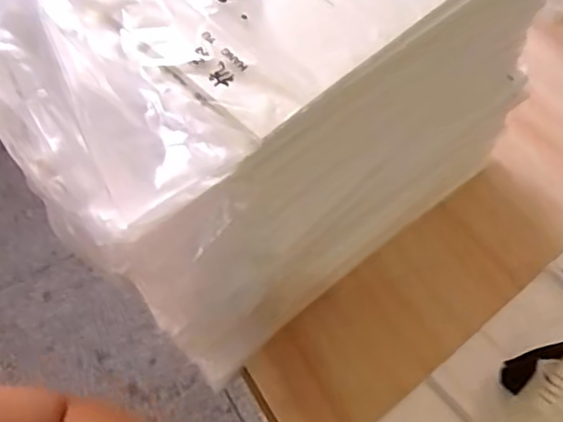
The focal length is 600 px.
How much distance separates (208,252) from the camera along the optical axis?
40.4 cm

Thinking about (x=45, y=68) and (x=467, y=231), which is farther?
(x=467, y=231)

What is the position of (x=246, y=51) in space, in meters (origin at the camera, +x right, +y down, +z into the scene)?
(-0.020, -0.099, 0.379)

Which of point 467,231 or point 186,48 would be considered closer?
point 186,48

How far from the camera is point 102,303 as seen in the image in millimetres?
1514

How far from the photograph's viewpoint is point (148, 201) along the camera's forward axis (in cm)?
31.1

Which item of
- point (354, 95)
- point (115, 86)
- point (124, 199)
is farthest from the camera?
point (354, 95)

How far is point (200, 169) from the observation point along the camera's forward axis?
334 millimetres

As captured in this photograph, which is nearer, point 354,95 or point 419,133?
point 354,95

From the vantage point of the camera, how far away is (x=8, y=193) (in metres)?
1.736

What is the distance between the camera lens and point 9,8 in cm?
38.7

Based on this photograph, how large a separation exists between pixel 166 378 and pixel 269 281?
99.7 cm

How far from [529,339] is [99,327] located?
1.114 m

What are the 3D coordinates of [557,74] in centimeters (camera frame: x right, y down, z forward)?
(42.1, -20.8, 87.9)

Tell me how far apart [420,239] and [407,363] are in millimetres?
157

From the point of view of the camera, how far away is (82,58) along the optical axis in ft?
1.213

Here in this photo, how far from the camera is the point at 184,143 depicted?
338mm

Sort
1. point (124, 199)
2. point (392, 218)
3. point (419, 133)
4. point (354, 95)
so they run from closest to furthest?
1. point (124, 199)
2. point (354, 95)
3. point (419, 133)
4. point (392, 218)

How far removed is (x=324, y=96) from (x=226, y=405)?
113.1cm

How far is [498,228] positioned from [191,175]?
1.736 feet

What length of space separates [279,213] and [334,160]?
5.7cm

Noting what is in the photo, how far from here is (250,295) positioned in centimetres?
48.4

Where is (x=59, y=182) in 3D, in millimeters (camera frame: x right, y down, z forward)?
(-128, -16, 369)
